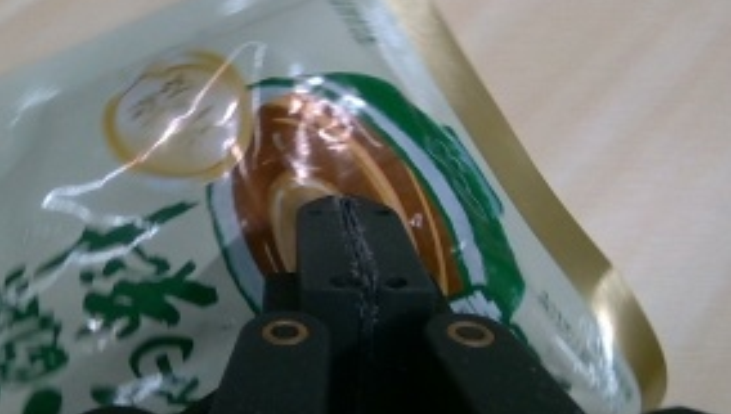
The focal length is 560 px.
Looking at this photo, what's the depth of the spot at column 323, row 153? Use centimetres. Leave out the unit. 10.1
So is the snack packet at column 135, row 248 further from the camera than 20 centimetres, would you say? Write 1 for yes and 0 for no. 0
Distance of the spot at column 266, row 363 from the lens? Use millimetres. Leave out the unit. 64
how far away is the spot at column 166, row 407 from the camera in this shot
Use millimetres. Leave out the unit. 86
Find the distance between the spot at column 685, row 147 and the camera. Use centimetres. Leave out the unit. 14.4
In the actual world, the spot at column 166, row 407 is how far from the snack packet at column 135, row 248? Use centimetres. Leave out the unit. 2.7
